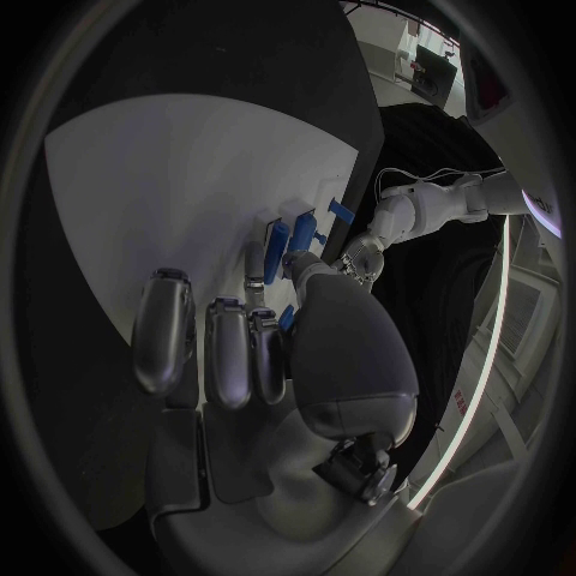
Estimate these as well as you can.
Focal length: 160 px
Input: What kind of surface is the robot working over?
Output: It is working over a plain white tabletop.
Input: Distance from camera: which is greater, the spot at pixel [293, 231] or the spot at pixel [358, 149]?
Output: spot at pixel [358, 149]
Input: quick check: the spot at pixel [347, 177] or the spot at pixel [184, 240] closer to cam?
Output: spot at pixel [184, 240]
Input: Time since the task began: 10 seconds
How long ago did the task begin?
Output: The task began 10 seconds ago.
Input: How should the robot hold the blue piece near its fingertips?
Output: Gently but firmly, between the fingertips.
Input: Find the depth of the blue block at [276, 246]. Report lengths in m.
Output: 0.132
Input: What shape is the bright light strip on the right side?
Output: It looks like a long, thin, curved line.
